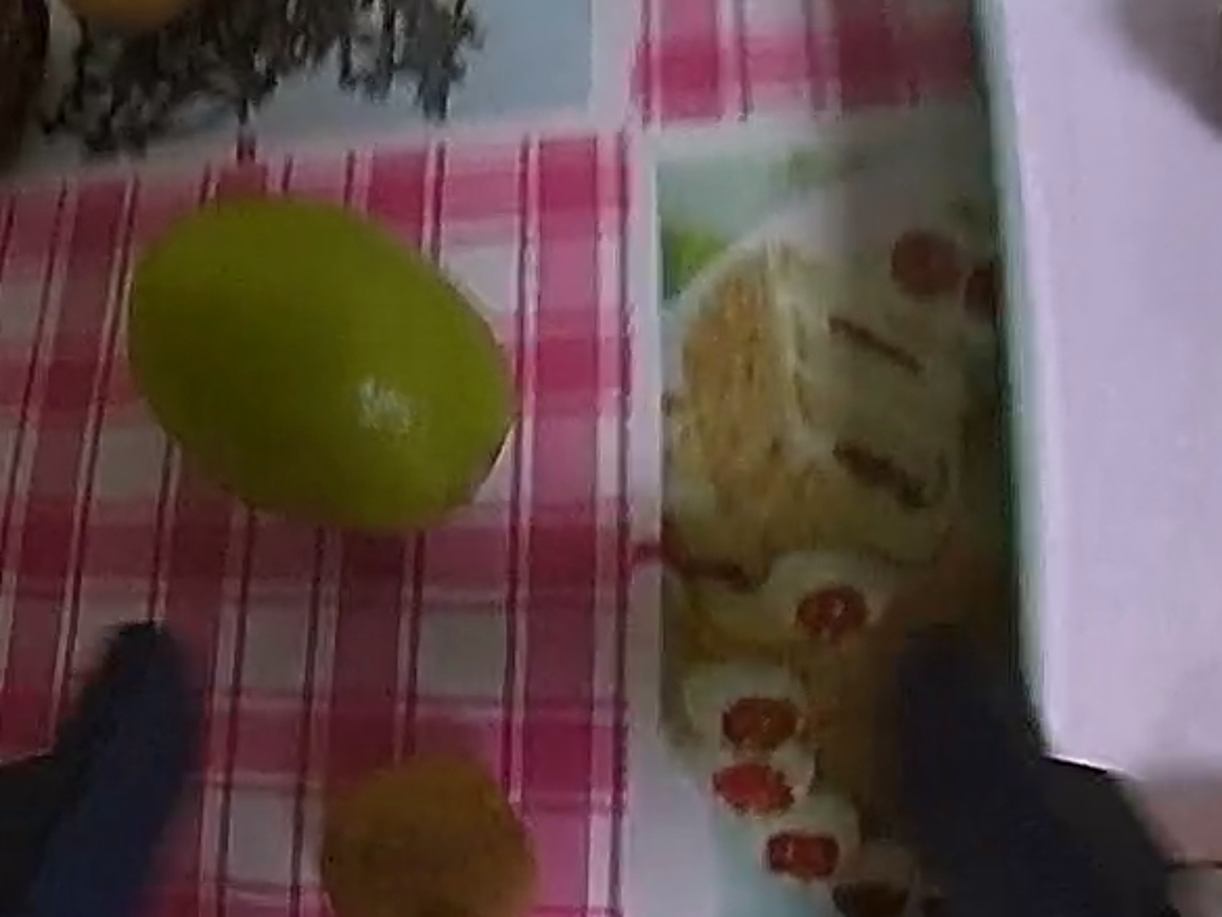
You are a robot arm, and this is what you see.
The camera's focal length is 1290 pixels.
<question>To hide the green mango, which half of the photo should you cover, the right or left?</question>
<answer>left</answer>
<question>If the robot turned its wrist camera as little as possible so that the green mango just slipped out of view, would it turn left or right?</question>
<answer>right</answer>
